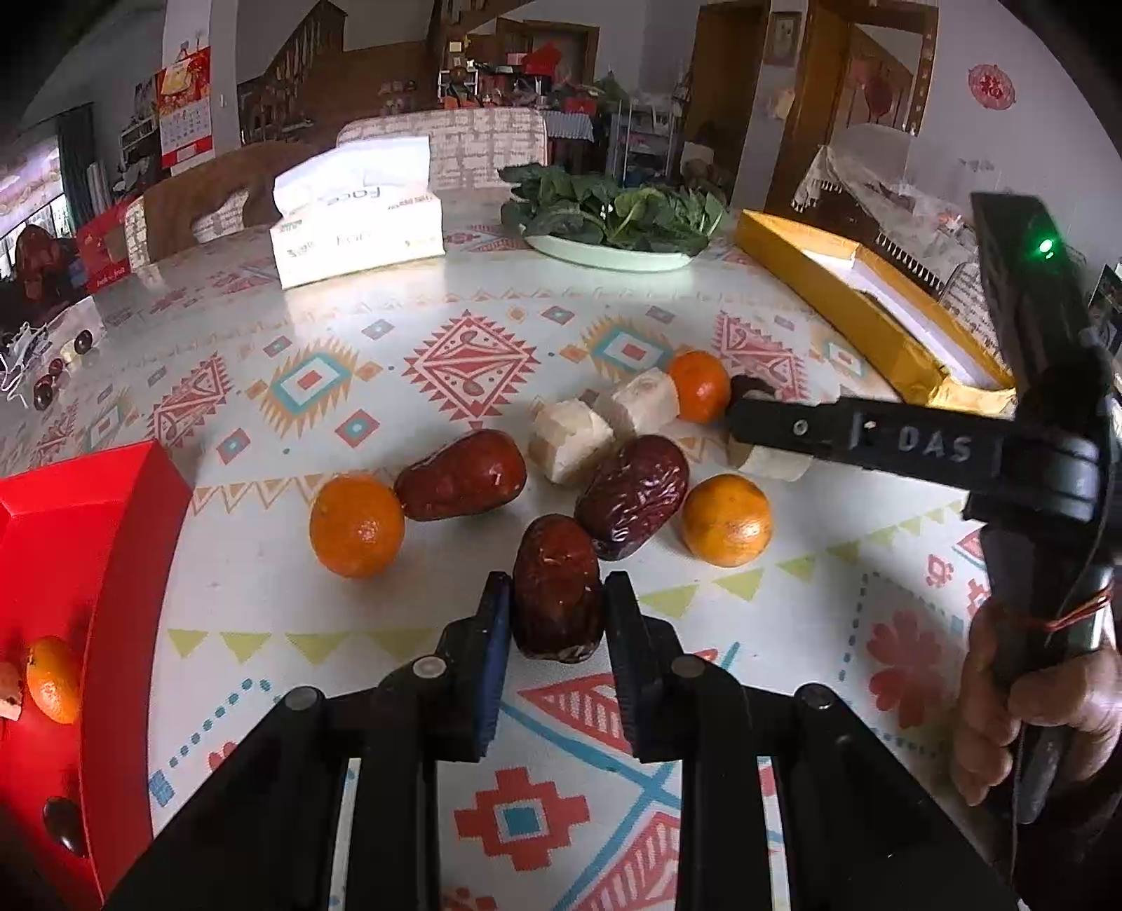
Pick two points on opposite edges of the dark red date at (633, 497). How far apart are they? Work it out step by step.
Actual size: about 2.9 cm
Edge pixels: (600, 464), (661, 525)
Size in the image = sqrt((661 - 600)^2 + (525 - 464)^2) = 86 px
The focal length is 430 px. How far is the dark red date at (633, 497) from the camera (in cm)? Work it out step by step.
Distance from the camera = focal length * actual size / size in the image = 430 * 2.9 / 86 = 14.5 cm
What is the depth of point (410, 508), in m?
0.139
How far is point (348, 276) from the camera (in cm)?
28.9
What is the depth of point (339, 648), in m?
0.119
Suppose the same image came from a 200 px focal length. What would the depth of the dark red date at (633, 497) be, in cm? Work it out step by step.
Distance from the camera = focal length * actual size / size in the image = 200 * 2.9 / 86 = 6.7 cm
